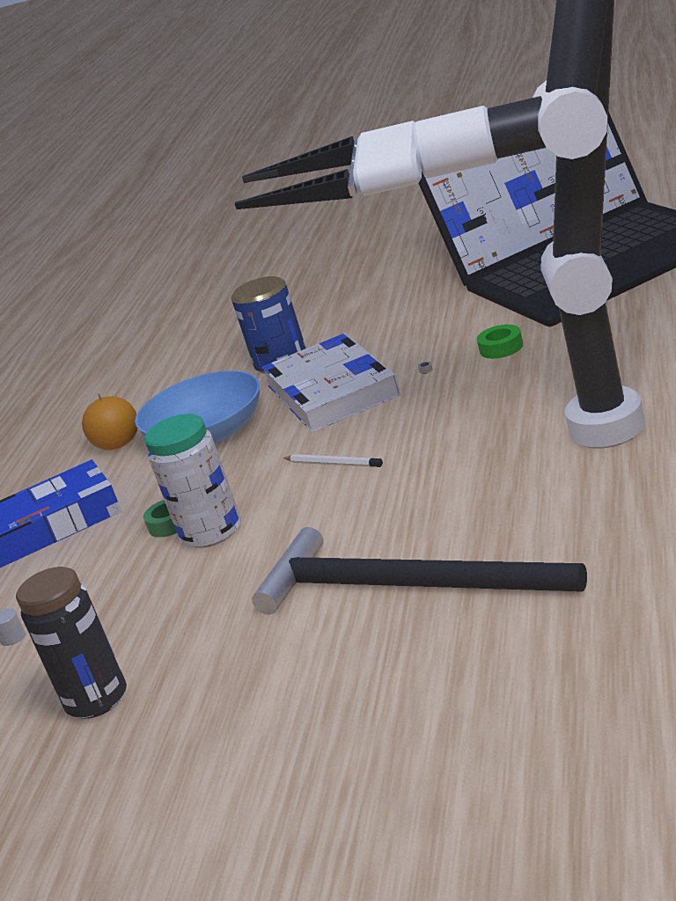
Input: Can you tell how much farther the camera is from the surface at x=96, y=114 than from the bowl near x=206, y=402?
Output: 5.8 ft
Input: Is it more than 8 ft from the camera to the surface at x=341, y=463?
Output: no
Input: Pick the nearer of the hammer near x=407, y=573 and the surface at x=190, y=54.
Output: the hammer near x=407, y=573
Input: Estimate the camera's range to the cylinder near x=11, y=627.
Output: 4.6 ft
